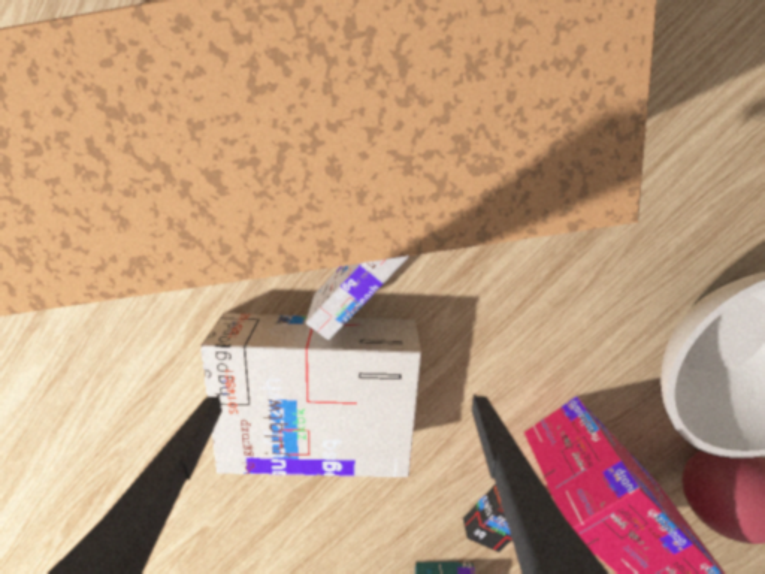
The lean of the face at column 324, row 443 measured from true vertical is 90 deg.
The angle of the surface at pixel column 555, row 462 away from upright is 0 deg.
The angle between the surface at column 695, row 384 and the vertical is 44 deg.
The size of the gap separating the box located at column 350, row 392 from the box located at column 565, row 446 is 9.3cm.
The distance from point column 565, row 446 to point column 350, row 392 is 15.9cm.
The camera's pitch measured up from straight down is 23 deg.
